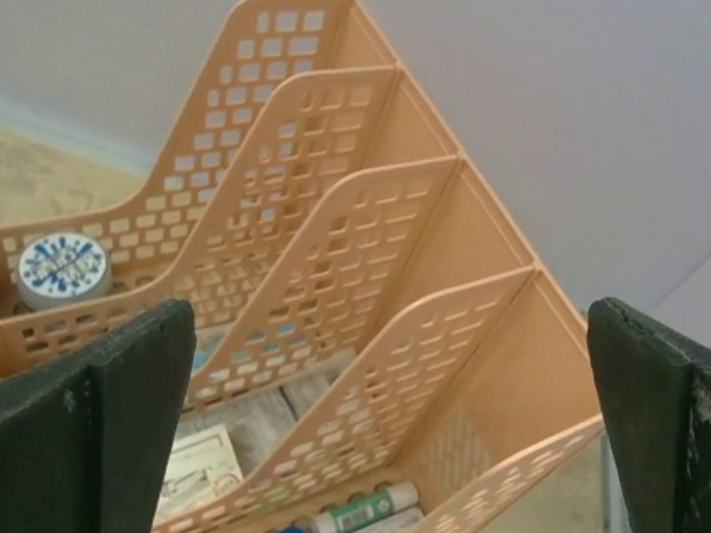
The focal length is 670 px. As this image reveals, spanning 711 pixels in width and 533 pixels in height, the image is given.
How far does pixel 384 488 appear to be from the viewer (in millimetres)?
532

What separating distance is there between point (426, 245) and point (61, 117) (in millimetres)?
440

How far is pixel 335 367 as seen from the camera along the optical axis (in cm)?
53.5

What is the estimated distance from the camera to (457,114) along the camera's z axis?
1.854ft

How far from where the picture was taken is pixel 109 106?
0.652m

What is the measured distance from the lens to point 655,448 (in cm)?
11.0

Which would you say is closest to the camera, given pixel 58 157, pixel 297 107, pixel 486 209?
pixel 486 209

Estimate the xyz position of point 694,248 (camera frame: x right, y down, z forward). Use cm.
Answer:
(32.0, -1.7, 60.8)

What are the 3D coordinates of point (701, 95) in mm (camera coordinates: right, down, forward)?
(270, -133, 497)

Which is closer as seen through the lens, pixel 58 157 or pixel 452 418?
pixel 452 418

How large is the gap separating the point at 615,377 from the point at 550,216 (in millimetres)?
516

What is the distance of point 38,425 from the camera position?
3.51 inches

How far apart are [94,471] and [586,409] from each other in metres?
0.279

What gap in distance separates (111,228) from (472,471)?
1.090ft

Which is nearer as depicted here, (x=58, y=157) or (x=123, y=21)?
(x=123, y=21)

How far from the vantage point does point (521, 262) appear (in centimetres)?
35.1

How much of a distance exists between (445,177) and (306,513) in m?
0.276

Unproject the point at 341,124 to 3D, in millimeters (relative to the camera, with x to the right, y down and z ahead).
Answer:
(-9, -93, 434)

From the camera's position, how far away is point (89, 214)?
0.516 m

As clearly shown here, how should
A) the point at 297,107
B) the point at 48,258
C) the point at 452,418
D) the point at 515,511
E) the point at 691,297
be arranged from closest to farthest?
the point at 297,107 → the point at 452,418 → the point at 48,258 → the point at 515,511 → the point at 691,297

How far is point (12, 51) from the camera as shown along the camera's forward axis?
2.064ft

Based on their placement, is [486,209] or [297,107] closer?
[486,209]

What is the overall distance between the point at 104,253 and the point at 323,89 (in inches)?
8.89
